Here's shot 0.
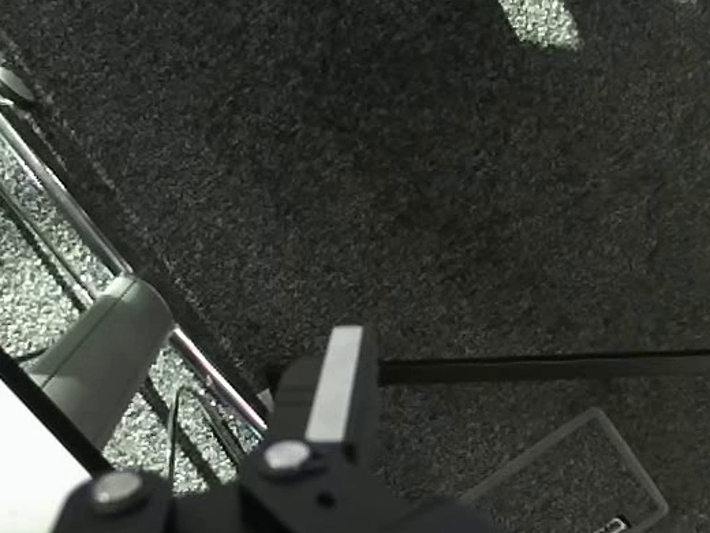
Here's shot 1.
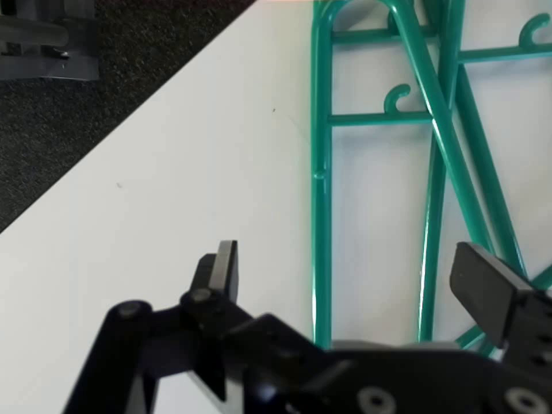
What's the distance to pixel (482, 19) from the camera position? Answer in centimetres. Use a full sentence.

The camera is separated from pixel (482, 19) by 19cm.

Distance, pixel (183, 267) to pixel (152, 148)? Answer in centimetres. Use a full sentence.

The Euclidean distance from pixel (183, 267) to pixel (152, 148) measures 7cm.

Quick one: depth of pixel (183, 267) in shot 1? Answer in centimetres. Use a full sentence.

The z-distance from the camera to pixel (183, 267) in shot 1 is 24cm.

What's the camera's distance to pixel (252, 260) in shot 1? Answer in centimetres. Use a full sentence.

The camera sees pixel (252, 260) in shot 1 at a depth of 23cm.

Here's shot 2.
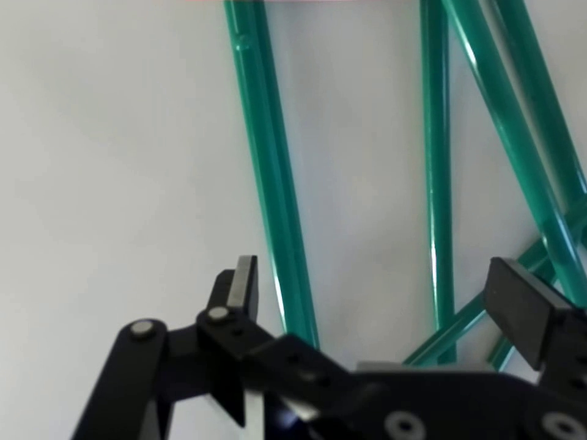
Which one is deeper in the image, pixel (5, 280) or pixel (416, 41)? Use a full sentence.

Given pixel (416, 41) and pixel (5, 280), the farther one from the lens is pixel (5, 280).

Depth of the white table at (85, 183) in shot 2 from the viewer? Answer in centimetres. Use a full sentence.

The distance from the camera to the white table at (85, 183) in shot 2 is 17cm.

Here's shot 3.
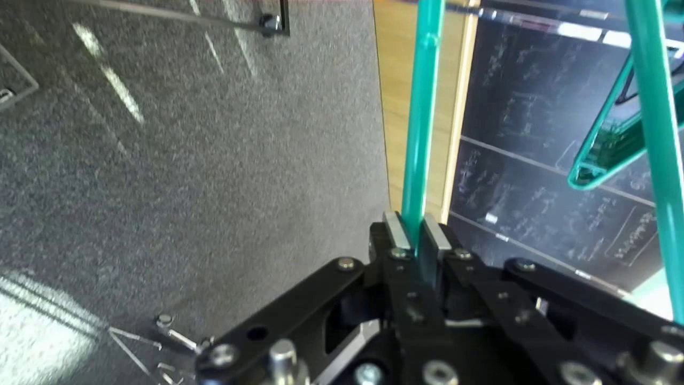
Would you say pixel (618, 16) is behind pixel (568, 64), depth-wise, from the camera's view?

No

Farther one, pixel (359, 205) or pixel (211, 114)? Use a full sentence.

In terms of distance to the camera, between pixel (359, 205) and pixel (211, 114) the larger belongs to pixel (359, 205).

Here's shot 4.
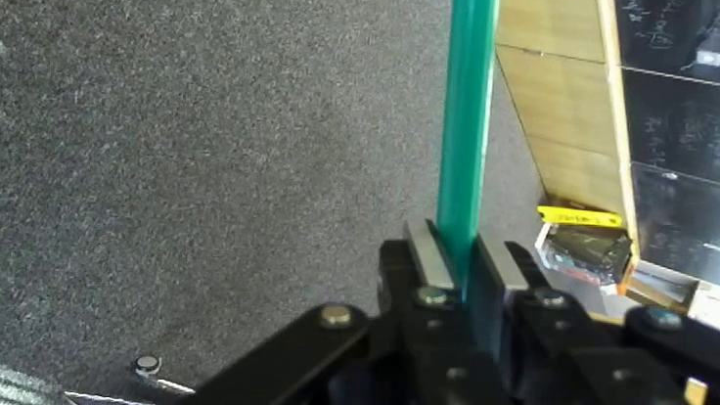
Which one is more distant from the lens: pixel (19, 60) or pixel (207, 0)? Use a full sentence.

Between pixel (19, 60) and pixel (207, 0), the greater distance from the camera belongs to pixel (207, 0).

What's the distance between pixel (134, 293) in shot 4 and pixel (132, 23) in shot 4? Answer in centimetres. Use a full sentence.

The estimated distance from pixel (132, 23) in shot 4 to pixel (134, 293) in shot 4 is 84cm.

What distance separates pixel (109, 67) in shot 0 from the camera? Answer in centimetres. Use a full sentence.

The distance between the lens and pixel (109, 67) in shot 0 is 122cm.

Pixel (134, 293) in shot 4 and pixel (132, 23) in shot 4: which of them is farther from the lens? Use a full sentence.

Between pixel (134, 293) in shot 4 and pixel (132, 23) in shot 4, the one lying at greater depth is pixel (134, 293) in shot 4.

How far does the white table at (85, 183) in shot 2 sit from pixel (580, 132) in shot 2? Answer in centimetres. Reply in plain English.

Straight-line distance, pixel (580, 132) in shot 2 to the white table at (85, 183) in shot 2: 19cm.

